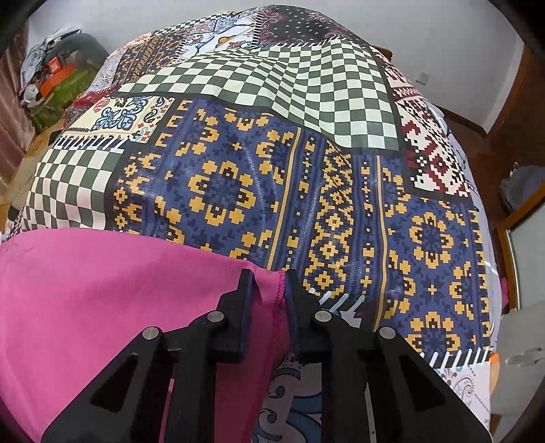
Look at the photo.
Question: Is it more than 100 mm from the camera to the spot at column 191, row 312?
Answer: No.

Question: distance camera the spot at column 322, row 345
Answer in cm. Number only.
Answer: 6.2

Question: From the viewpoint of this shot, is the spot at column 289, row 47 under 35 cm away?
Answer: Yes.

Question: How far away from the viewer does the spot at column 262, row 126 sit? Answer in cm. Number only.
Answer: 13.7

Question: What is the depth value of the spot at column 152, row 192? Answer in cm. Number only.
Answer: 11.1

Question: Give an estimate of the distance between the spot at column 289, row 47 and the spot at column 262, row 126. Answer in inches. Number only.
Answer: 8.1

